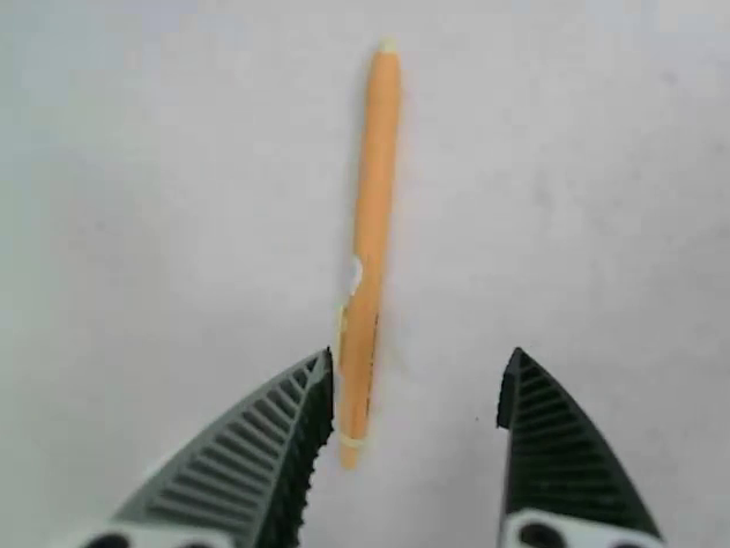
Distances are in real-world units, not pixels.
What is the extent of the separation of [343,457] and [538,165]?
125 mm

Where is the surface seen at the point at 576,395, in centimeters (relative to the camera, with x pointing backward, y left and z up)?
(-17.5, -7.1, -4.1)

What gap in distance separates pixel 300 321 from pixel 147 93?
10.3 centimetres

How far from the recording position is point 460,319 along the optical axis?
180 mm

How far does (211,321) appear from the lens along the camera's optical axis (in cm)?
20.3

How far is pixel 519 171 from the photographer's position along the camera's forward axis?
16.8 centimetres

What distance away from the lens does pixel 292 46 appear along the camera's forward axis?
0.18m

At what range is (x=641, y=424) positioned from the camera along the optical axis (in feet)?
0.56

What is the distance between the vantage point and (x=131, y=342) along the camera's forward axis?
0.699 ft

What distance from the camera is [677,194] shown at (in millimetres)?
159

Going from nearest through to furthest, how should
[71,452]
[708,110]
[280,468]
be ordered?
[280,468], [708,110], [71,452]

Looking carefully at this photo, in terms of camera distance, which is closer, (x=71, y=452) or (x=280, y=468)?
(x=280, y=468)

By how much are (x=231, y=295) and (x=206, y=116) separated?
0.219 feet

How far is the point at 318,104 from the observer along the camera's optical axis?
0.18 metres

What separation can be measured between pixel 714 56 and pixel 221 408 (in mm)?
205

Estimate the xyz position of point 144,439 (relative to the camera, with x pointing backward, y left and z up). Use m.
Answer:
(-0.219, 0.092, -0.069)
